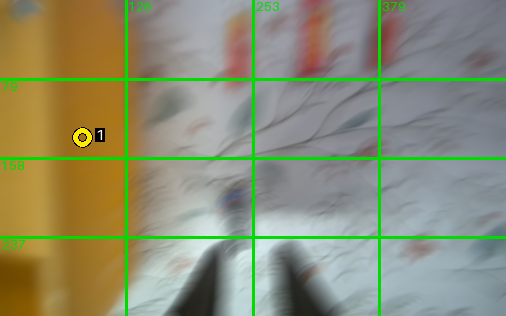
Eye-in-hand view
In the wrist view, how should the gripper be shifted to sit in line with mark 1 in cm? 8 left; 6 up
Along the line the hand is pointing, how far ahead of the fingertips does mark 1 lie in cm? 2
